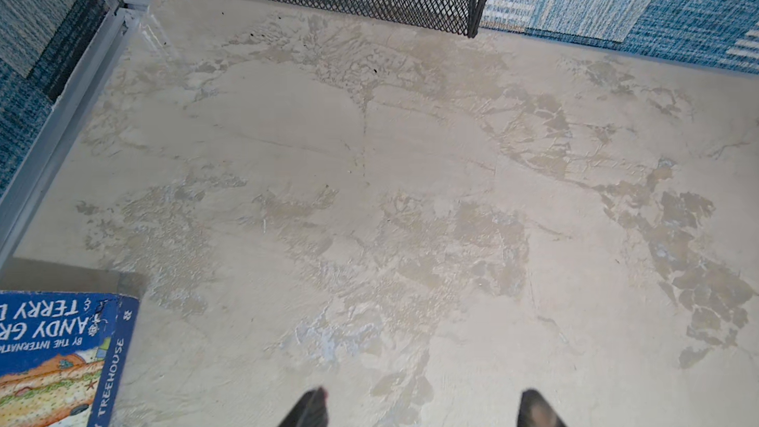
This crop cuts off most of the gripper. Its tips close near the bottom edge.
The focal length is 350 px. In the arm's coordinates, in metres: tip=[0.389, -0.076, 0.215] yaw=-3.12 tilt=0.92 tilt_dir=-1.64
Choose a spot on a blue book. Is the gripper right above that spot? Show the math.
Blue book: pixel (33, 349)
Where the gripper would land: (388, 398)
Error right in the image: about -0.239 m
Error up in the image: about 0.030 m
Image right, in the arm's axes = (cos(yaw), sin(yaw)) = (cos(-3.12), sin(-3.12)) = (-1.000, -0.022)
Image up, in the arm's axes = (-sin(yaw), cos(yaw)) = (0.022, -1.000)
Move = error right * image right + error up * image up = -0.239 * (-1.000, -0.022) + 0.030 * (0.022, -1.000) = (0.240, -0.025) m
New position = tip + move = (0.389, -0.076) + (0.240, -0.025) = (0.629, -0.101) m
Length of the move = sqrt(0.240^2 + (-0.025)^2) = 0.241 m
Lined up (within 0.02 m)? 0.241 >= 0.02, so no
